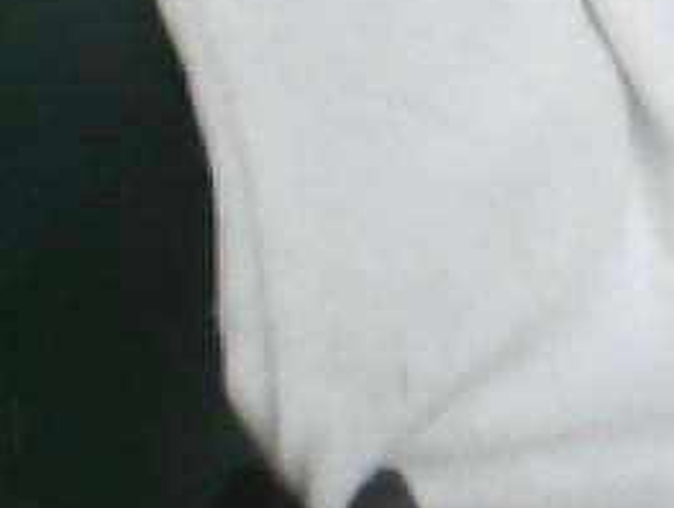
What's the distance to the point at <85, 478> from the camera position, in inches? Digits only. 9.5
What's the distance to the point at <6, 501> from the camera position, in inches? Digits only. 9.5
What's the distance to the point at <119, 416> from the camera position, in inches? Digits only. 9.5
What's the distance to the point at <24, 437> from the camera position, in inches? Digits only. 9.4
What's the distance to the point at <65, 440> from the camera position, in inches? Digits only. 9.5
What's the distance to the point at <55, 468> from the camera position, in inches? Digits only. 9.5
